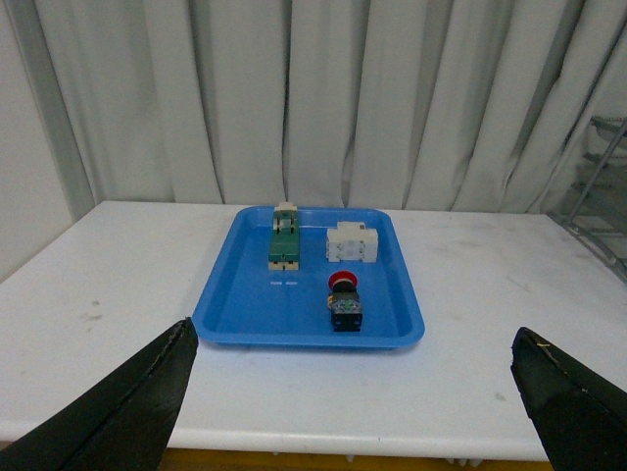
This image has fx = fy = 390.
From where the picture was taken, the blue tray at (256, 314) is about 49.3 cm away.
The side-to-side move that centers the gripper on the blue tray at (256, 314) is 8.0 cm left.
